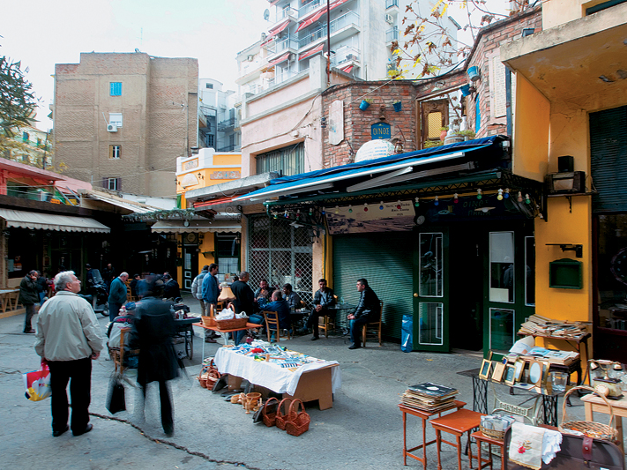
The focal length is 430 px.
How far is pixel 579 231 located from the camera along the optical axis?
6.34 meters

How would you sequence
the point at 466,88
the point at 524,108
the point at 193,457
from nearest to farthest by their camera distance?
the point at 193,457 → the point at 524,108 → the point at 466,88

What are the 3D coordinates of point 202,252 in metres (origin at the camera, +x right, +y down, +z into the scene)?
(-5.17, 0.82, 20.25)

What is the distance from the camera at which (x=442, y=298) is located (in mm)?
8796

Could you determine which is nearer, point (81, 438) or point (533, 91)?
point (81, 438)

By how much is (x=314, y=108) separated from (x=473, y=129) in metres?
4.45

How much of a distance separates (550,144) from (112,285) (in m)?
9.71

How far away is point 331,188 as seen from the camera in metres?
8.87

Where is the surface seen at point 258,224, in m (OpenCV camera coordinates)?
(-1.76, -0.34, 13.97)

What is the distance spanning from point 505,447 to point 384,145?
6.79 metres

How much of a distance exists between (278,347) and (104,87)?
31.1 metres

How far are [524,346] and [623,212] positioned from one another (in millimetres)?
2576

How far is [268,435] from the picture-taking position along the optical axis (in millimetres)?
5084

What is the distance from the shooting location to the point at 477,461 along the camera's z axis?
164 inches

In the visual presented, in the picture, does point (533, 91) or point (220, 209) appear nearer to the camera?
point (533, 91)

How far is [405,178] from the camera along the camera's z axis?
7.20 metres

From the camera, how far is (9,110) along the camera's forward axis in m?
15.5

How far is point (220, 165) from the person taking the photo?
63.1 feet

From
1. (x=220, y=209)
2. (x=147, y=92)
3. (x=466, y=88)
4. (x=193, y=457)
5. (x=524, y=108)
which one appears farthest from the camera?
(x=147, y=92)

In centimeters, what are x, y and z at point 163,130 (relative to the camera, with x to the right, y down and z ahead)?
(-1092, -760, 3180)

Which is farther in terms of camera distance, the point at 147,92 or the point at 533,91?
the point at 147,92

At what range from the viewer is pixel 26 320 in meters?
11.9

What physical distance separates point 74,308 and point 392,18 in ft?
114
